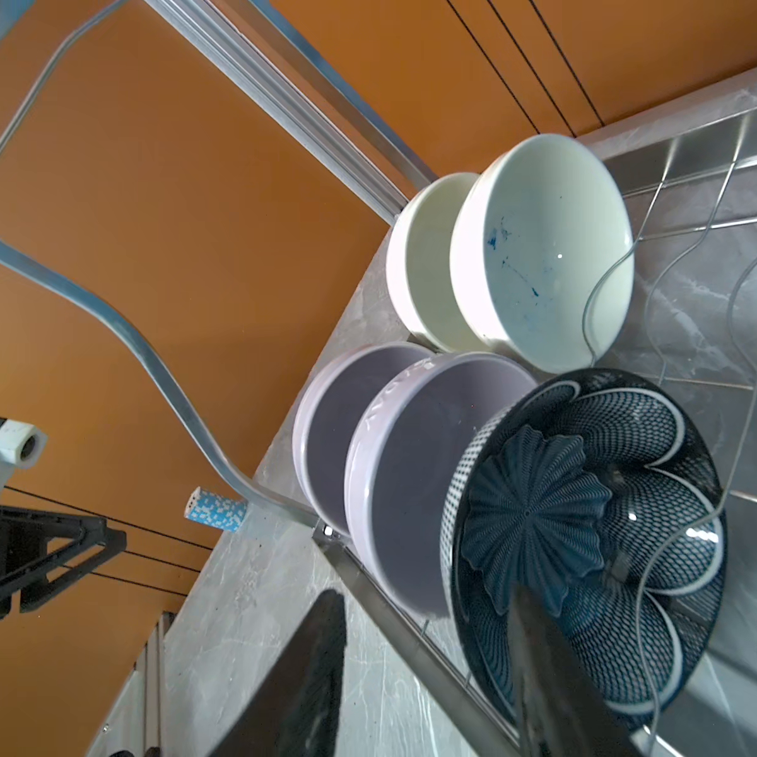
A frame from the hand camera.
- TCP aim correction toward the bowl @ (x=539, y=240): right: 68 millimetres and up: 37 millimetres
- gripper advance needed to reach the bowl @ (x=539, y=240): 211 millimetres
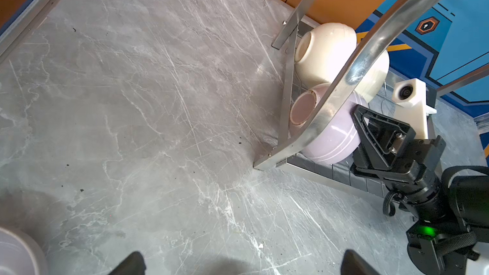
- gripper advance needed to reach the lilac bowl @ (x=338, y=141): 195 millimetres
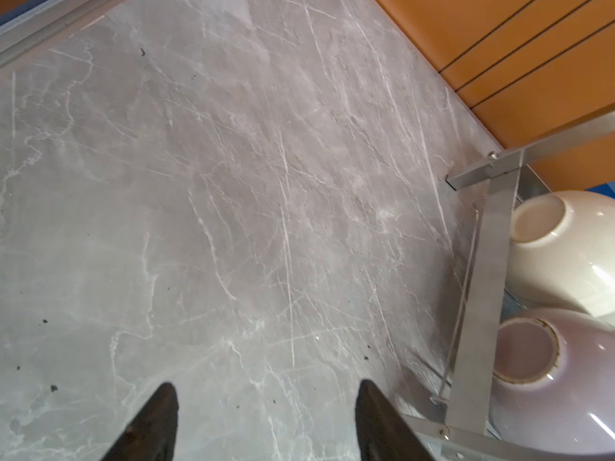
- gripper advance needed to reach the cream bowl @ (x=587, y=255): 149 millimetres
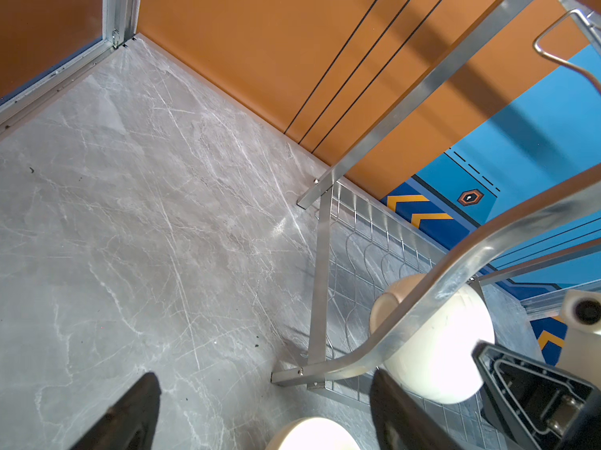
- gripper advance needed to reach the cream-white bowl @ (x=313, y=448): 81 millimetres
